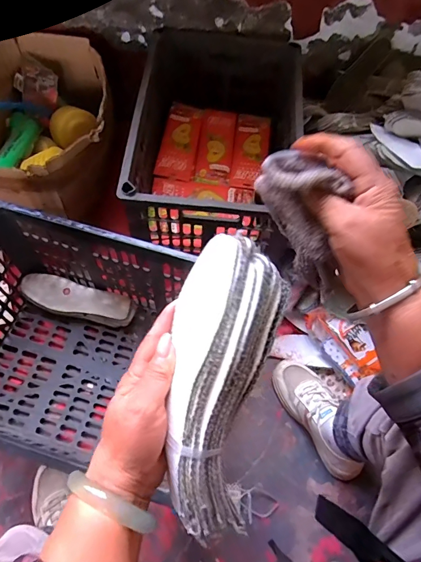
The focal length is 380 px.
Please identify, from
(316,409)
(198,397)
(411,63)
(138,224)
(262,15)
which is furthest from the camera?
(411,63)

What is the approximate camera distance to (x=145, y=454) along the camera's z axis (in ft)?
0.91

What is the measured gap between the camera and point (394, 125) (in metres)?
0.75

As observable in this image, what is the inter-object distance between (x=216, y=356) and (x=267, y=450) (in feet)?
1.91

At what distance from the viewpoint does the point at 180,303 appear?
0.32 m

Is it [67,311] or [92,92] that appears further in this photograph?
[92,92]

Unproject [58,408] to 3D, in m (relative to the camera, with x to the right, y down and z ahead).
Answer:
(-0.304, 0.254, 0.758)

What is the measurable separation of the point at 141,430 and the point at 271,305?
0.429 ft

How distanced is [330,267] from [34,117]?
0.84 metres

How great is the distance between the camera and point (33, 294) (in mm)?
799

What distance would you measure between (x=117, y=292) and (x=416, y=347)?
65.2 centimetres

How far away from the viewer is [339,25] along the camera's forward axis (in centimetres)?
94.6

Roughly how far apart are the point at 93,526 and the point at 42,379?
58.6 cm

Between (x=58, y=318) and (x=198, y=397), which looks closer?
(x=198, y=397)

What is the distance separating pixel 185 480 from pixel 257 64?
951 mm

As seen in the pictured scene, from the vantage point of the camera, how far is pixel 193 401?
0.27 metres

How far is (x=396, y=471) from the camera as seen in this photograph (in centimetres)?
38.9

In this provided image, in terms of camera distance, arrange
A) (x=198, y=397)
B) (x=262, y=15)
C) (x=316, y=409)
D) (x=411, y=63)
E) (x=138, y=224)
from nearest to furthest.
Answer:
(x=198, y=397) < (x=316, y=409) < (x=138, y=224) < (x=262, y=15) < (x=411, y=63)

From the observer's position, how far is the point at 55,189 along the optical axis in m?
0.75

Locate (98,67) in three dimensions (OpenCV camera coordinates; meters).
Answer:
(-0.253, -0.484, 0.862)

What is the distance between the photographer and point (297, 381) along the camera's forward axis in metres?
0.77

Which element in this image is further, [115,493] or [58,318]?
[58,318]

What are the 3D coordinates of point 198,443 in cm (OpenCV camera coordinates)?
(-0.8, 11.7, 27.4)
